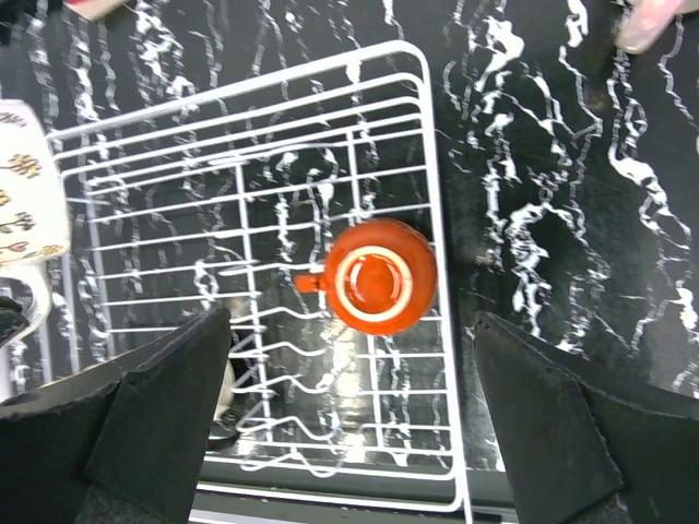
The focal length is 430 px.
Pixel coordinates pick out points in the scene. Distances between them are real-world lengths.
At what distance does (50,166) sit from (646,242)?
0.390 meters

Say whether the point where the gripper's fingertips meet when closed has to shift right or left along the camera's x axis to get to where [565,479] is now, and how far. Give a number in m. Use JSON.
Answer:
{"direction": "right", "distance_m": 0.044}

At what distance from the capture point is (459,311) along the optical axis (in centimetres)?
35.8

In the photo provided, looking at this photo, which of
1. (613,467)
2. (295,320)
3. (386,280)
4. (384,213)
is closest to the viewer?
(613,467)

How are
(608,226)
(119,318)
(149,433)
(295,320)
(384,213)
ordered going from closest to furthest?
(149,433) < (608,226) < (384,213) < (295,320) < (119,318)

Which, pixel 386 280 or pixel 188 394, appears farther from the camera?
pixel 386 280

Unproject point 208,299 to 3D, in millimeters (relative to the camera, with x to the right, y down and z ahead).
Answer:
(-149, 34, 438)

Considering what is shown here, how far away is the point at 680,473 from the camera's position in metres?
0.056

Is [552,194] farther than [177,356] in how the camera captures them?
Yes

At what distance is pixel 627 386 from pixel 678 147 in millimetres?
306

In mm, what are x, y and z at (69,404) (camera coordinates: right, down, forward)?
(-48, 23, 71)

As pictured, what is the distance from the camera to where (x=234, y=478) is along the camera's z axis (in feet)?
1.437

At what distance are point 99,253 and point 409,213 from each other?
0.357 meters

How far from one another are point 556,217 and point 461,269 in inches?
3.26

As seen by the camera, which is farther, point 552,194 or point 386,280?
point 552,194

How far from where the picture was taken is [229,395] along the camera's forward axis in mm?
410

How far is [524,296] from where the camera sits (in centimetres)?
34.1

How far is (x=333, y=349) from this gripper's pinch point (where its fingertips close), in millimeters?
253

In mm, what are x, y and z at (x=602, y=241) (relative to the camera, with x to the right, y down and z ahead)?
(188, -19, 322)

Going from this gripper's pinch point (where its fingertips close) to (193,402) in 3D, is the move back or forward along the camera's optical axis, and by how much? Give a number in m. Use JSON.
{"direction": "back", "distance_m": 0.033}

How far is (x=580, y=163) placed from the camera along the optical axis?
0.325 metres

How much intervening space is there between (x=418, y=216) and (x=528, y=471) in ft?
0.908

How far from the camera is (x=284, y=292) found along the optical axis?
16.12 inches

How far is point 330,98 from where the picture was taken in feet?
1.268

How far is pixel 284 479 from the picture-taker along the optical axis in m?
0.420

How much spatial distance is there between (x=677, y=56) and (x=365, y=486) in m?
0.425

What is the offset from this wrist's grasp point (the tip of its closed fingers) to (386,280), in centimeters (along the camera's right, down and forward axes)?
(2.3, -1.1, 13.0)
